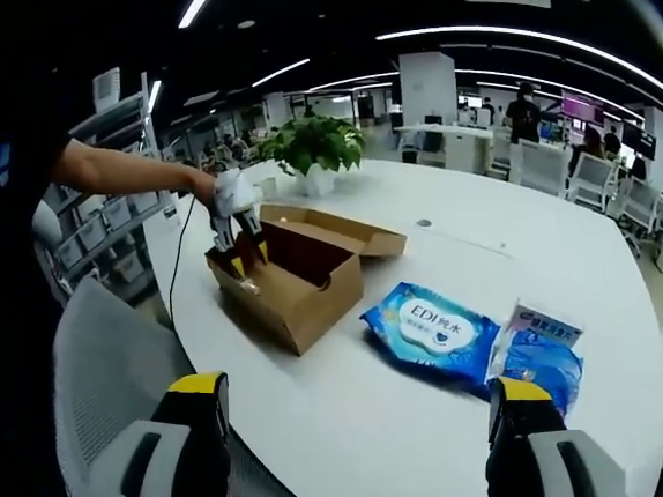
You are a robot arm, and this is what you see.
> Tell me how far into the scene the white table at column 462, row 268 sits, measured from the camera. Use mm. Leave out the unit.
425
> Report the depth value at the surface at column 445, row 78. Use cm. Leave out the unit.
402.6
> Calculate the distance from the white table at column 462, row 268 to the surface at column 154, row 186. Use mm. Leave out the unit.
591
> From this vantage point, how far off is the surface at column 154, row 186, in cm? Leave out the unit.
33.5
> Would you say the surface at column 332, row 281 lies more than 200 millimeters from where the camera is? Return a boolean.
True
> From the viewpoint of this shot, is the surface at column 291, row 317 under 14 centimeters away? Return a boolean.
False
